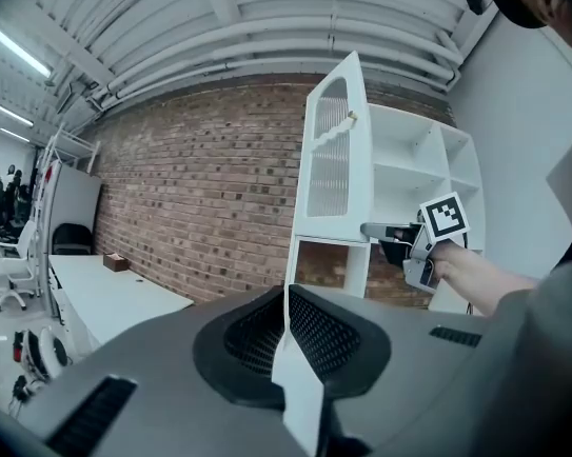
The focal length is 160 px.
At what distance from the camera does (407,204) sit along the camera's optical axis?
0.765 metres

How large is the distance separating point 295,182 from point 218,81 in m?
1.257

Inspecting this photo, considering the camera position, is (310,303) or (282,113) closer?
(310,303)

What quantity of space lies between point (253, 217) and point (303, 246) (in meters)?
0.338

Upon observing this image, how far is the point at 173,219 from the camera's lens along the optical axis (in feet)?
3.173

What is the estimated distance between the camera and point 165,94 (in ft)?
3.549

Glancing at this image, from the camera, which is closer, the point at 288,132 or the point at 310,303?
the point at 310,303

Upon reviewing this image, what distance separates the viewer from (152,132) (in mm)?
1047

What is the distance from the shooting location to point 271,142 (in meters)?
0.931

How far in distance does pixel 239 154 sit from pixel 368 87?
1.137 metres

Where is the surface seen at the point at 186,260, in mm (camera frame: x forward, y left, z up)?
(941, 648, -223)

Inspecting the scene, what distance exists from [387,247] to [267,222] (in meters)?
0.693

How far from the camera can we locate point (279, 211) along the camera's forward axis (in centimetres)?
90.7

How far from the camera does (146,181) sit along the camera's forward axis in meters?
1.012

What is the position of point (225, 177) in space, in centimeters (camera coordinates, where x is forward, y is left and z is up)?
(94.6, 38.8, 32.6)

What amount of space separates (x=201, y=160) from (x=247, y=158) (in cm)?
34.6

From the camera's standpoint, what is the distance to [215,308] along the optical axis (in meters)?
0.078

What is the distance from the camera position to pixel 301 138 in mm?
915

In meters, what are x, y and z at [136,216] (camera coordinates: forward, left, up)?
(1.003, 1.222, 0.070)

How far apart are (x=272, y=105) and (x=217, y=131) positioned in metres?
0.445

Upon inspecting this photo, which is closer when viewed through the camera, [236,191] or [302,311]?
[302,311]
